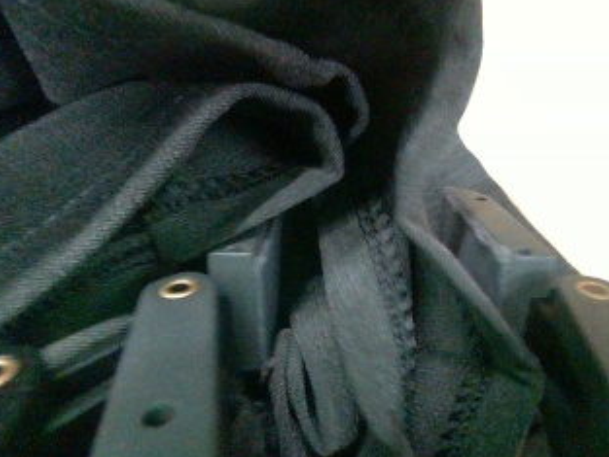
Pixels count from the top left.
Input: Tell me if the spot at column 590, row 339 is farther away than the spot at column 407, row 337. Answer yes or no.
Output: No
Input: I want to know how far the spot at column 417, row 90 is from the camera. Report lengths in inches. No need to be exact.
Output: 4 inches
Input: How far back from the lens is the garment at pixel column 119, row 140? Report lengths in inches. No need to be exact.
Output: 3 inches
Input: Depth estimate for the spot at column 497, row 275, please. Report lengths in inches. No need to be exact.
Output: 3 inches
